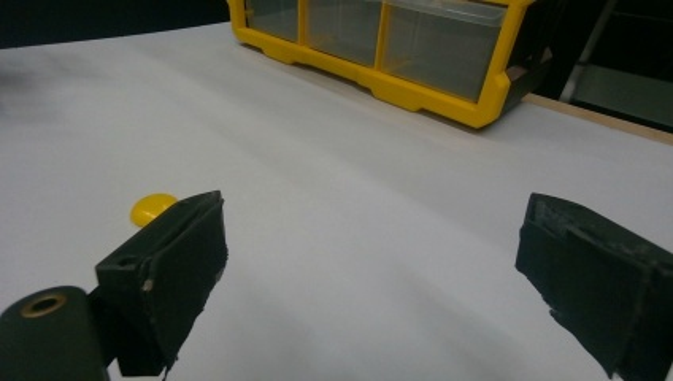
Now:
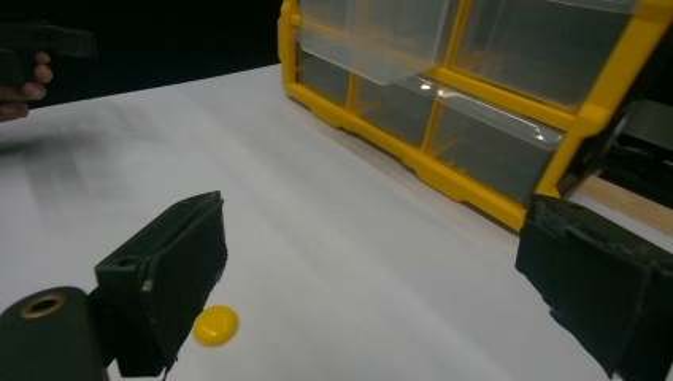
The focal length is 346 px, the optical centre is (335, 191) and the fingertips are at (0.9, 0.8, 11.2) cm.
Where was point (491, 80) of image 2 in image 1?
out of view
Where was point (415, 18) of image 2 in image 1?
out of view
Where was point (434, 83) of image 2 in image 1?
out of view
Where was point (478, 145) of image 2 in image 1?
[428, 45]
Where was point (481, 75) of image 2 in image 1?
out of view
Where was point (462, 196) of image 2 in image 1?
[418, 104]
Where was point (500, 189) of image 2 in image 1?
[454, 88]
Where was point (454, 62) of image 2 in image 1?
out of view
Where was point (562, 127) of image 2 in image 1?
[503, 2]
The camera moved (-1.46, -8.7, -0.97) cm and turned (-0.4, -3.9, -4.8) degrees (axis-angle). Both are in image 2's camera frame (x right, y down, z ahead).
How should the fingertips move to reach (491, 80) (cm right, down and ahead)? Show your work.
Match in image 1: out of view, so can't triangulate
Estimated depth ≈ 29.5 cm
Right of the camera ≈ 13.4 cm
Down from the camera ≈ -9.6 cm
From the fingertips = (right, down, depth) - fingertips = (13.4, -9.6, 29.5) - (0.9, 0.8, 11.2) = (12.5, -10.4, 18.3) cm
If I closed now, would that point be between the fingertips? no
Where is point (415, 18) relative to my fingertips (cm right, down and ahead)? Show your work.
Match in image 1: out of view, so can't triangulate
Estimated depth ≈ 29.0 cm
Right of the camera = (x - centre x) * depth / focal length = (415 - 335) * 29.0 / 346 = 6.7 cm
Down from the camera = (y - centre y) * depth / focal length = (18 - 191) * 29.0 / 346 = -14.5 cm
From the fingertips = (right, down, depth) - fingertips = (6.7, -14.5, 29.0) - (0.9, 0.8, 11.2) = (5.8, -15.3, 17.8) cm
If I closed now, would that point be between the fingertips? no
